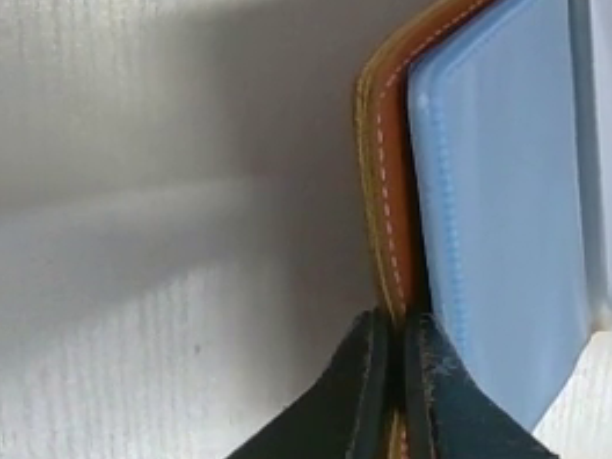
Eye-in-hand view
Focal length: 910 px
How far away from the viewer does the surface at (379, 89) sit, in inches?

5.3 inches, roughly.

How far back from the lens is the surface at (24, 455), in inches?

The surface at (24, 455) sits about 6.3 inches away.

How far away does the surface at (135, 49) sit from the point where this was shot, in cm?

About 14.4 centimetres.

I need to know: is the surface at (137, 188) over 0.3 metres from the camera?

No

